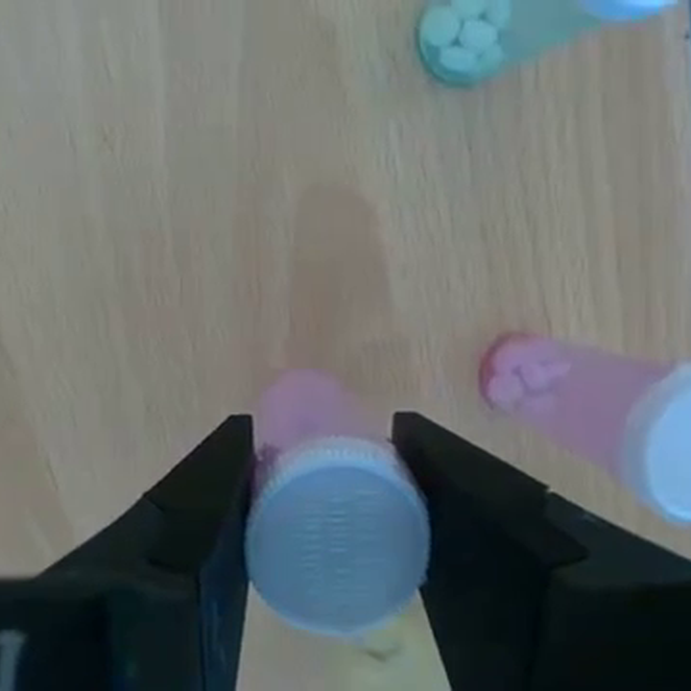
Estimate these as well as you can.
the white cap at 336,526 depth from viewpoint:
8.2 cm.
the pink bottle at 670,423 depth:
10.0 cm.
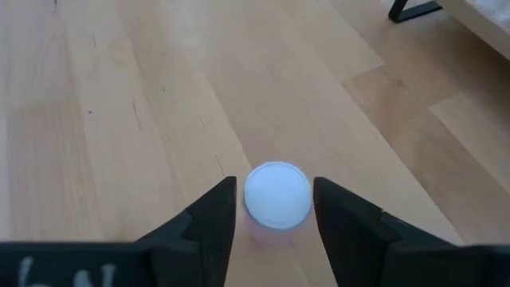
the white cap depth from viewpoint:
10.1 cm.
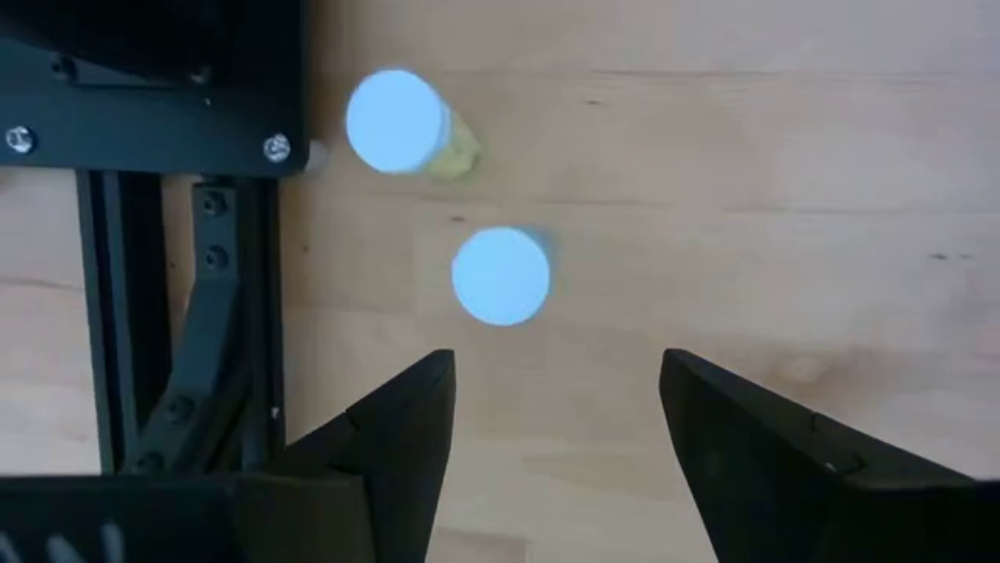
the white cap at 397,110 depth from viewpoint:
13.5 cm.
